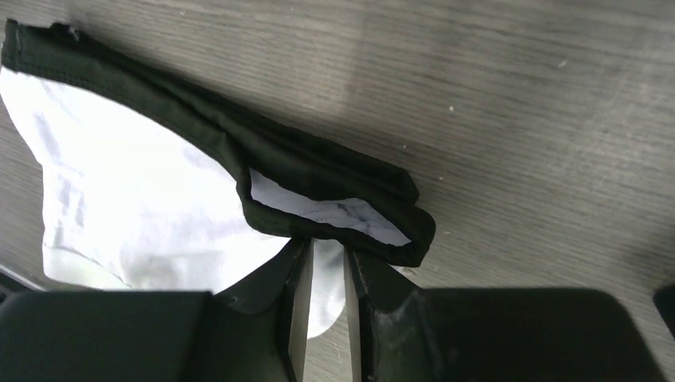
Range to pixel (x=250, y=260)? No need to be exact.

177 millimetres

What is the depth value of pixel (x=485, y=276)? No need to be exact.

138 millimetres

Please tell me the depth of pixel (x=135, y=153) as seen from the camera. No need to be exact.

174 millimetres

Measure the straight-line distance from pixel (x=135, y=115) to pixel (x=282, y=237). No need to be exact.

90 millimetres

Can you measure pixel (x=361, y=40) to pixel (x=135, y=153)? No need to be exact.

128 millimetres

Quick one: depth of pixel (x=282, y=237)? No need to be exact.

160 millimetres

